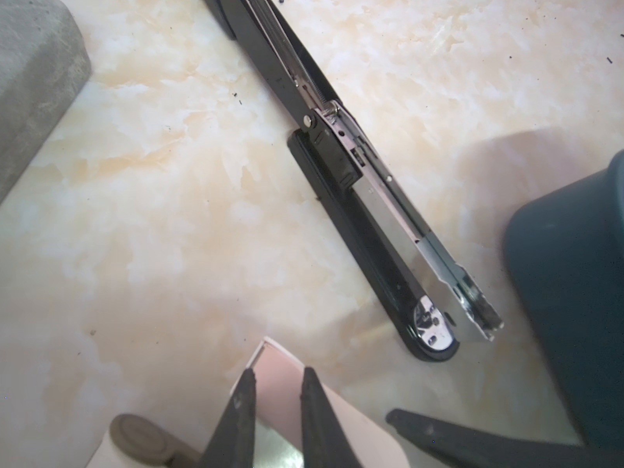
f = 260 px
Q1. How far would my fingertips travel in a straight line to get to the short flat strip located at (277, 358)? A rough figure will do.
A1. 0.02 meters.

